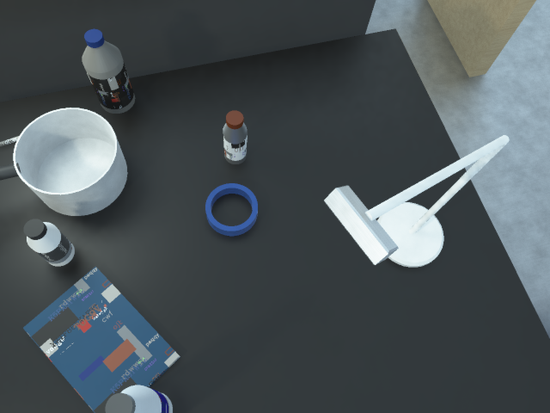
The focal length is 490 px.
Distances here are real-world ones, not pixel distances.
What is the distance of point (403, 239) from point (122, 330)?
1.666ft

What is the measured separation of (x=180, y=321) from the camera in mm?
818

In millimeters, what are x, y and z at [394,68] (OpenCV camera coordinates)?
(259, -300, 1066)

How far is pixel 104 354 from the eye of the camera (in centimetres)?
77.7

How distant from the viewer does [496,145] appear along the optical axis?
2.114 feet

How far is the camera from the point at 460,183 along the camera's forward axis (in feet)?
2.461

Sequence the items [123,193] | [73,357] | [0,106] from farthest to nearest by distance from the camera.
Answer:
[0,106] > [123,193] > [73,357]

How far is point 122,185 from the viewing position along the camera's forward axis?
901 millimetres

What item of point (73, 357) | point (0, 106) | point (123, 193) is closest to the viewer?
point (73, 357)

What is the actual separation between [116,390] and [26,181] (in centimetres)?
37.4

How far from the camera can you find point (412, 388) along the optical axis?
79.7cm

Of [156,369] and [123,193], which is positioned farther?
[123,193]

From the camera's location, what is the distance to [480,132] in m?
1.740

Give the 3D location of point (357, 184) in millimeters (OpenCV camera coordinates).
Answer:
(160, -42, 944)

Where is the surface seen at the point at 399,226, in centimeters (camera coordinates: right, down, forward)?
(22.7, 3.7, 89.3)

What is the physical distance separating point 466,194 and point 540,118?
1.065 metres

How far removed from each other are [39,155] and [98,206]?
6.04 inches

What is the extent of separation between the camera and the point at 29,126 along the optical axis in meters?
0.844

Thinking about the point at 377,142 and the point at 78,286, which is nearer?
the point at 78,286

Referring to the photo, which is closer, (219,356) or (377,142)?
(219,356)

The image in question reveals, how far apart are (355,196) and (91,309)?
0.504 m

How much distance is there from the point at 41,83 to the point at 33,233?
540mm

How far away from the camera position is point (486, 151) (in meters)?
0.633
